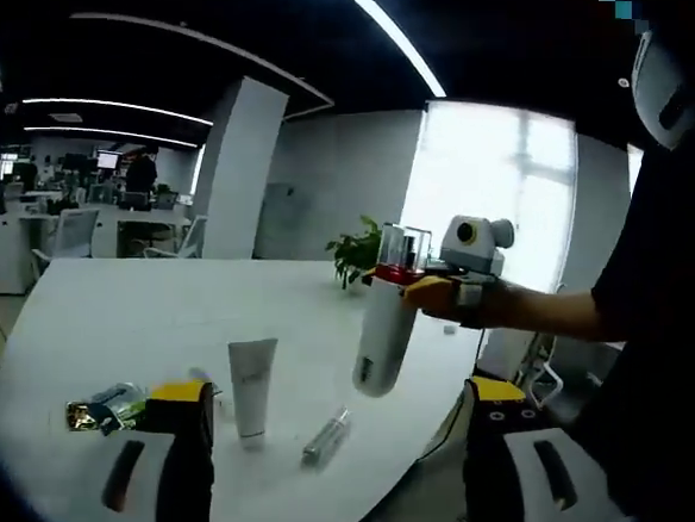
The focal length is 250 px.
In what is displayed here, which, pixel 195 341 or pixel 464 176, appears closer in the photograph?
pixel 195 341

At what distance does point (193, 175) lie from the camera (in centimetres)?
503.1

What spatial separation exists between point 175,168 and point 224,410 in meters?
6.26

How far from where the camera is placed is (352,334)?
0.75 meters

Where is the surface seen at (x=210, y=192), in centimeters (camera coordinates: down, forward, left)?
(-82.0, 257.7, 161.5)

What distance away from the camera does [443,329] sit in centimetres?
96.3

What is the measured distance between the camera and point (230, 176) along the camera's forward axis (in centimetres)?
268.4

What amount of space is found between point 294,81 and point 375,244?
2.75 metres

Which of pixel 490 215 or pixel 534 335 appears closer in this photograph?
pixel 534 335

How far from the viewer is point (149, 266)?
0.80m

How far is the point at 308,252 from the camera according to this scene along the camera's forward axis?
3455mm

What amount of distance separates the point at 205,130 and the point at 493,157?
557.2 cm

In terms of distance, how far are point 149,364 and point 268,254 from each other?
3.73 meters

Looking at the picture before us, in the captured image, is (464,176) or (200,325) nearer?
(200,325)

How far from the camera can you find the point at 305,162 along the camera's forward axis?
3.59 meters

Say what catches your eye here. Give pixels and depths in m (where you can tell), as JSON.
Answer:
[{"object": "white table", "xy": [111, 322]}, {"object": "crumpled foil packet", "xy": [104, 409]}, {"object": "small clear vial", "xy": [326, 439]}, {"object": "white tube", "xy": [251, 391], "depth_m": 0.249}, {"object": "potted plant", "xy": [354, 255], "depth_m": 1.110}]

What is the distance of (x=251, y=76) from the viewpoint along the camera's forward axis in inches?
94.06

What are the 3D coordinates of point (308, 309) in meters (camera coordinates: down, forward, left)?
(0.168, 0.863, 0.135)
